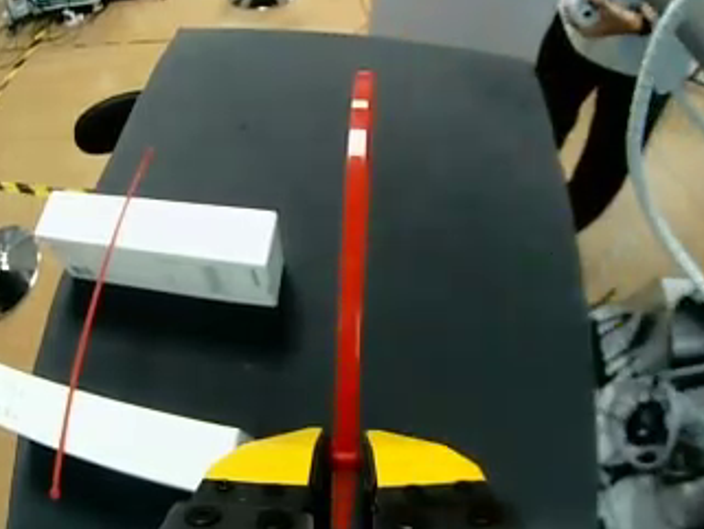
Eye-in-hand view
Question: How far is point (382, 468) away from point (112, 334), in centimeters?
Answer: 51.3 centimeters

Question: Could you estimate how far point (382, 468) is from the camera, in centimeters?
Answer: 8.6 centimeters

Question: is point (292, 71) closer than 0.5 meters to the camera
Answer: nope

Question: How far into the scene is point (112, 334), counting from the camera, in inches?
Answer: 19.9 inches

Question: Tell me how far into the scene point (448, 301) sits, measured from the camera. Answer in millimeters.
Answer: 555 millimeters

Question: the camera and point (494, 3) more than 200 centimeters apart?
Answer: nope

